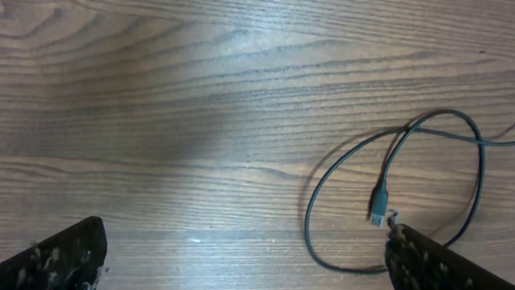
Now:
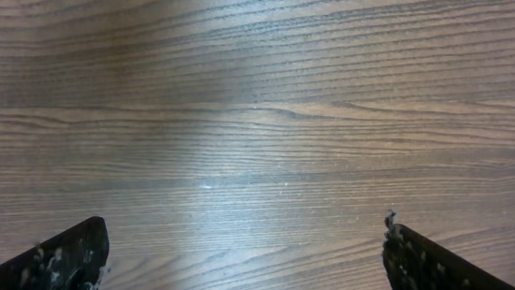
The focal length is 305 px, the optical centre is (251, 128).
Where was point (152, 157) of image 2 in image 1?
[145, 209]
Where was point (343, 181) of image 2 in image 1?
[329, 240]
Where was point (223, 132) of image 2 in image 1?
[216, 188]
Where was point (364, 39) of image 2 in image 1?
[349, 109]
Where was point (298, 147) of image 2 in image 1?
[286, 205]
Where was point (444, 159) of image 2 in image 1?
[425, 222]
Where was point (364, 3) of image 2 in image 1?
[350, 78]
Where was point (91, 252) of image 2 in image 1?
on the gripper
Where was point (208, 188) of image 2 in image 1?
[197, 242]
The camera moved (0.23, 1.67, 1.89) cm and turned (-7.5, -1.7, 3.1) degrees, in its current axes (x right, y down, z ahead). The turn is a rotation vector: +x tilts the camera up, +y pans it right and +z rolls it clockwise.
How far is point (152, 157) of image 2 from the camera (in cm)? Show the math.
Match in image 1: (145, 209)
Lens distortion: small
With the camera's turn undone = (145, 209) rotated by (7.5, 1.7, -3.1) degrees = (161, 172)
Parallax in y = 172 - 157 = 15 px
Pixels from centre = 172 - 128 = 44 px
Depth = (focal length * move down - pixels from centre * move ahead) / parallax = (305 * 1.67 - 44 * 1.89) / 15 = (509.35 - 83.16) / 15 = 426.19 / 15 = 28.4 cm
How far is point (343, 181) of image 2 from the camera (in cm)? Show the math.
Match in image 1: (329, 240)
Lens distortion: small
With the camera's turn undone = (329, 240) rotated by (7.5, 1.7, -3.1) degrees = (340, 193)
Parallax in y = 193 - 181 = 12 px
Pixels from centre = 193 - 128 = 65 px
Depth = (focal length * move down - pixels from centre * move ahead) / parallax = (305 * 1.67 - 65 * 1.89) / 12 = (509.35 - 122.85) / 12 = 386.5 / 12 = 32.2 cm
